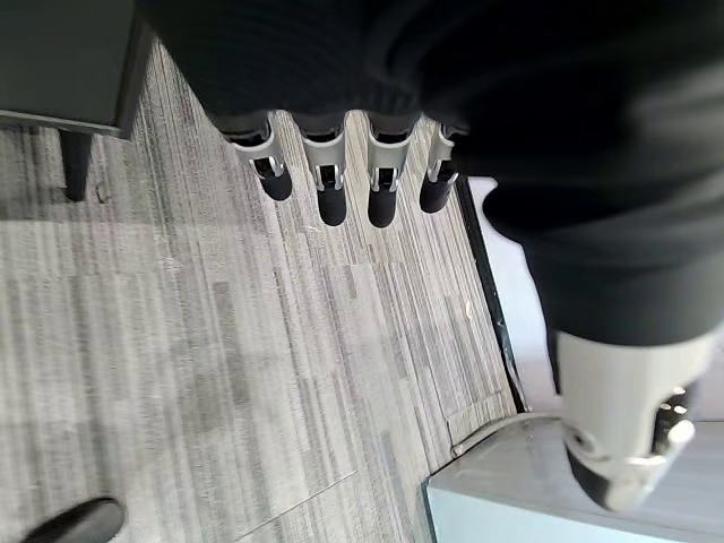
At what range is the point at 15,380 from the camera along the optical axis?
0.462 metres

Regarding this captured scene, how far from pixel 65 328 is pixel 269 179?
54.2 centimetres

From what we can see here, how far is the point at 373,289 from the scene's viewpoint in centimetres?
93.8

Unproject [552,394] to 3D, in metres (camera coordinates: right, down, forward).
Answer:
(0.542, 0.304, 1.054)

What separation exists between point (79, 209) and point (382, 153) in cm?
63.1

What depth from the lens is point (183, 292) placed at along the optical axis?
0.626m

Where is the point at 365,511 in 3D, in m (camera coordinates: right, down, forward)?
(-0.008, 0.468, 0.754)

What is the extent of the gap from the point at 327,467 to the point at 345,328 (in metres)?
0.298

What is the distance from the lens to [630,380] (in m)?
0.068

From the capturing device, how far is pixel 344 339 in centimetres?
83.2

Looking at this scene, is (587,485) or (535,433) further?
(535,433)

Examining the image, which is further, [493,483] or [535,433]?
[535,433]

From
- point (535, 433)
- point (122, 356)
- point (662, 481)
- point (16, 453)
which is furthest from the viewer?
point (535, 433)

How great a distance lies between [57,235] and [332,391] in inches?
21.56

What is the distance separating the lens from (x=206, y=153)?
0.722 metres

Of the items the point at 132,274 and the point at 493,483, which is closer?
the point at 132,274

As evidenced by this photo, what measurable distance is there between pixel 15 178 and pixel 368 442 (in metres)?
0.780

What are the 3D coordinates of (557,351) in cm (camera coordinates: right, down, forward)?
(4.2, 1.3, 7.9)

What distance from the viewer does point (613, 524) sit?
0.571m

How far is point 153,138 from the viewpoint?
659 mm

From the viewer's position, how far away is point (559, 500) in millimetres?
679

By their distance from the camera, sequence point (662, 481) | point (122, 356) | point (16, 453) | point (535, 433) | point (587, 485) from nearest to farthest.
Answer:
point (587, 485) < point (16, 453) < point (122, 356) < point (662, 481) < point (535, 433)

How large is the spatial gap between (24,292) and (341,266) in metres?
0.572
